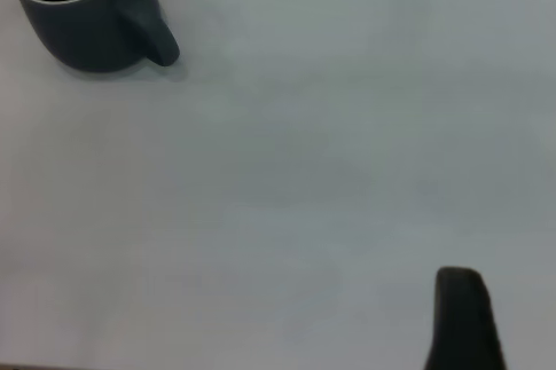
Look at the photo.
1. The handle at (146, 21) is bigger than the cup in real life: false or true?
false
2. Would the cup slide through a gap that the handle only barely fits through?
no
